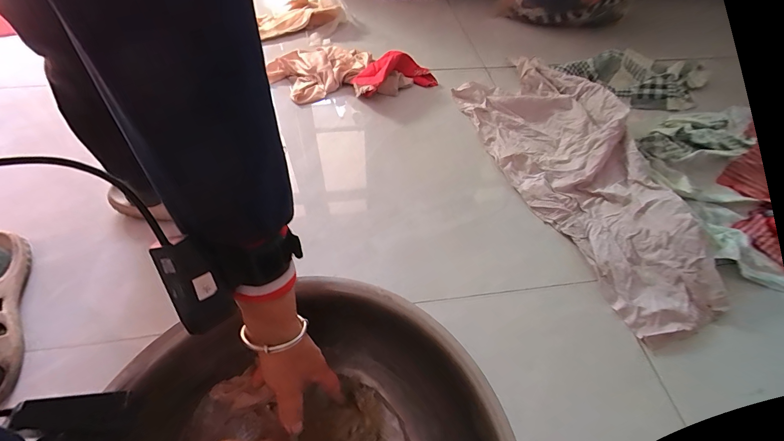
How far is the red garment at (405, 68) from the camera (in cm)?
78.5
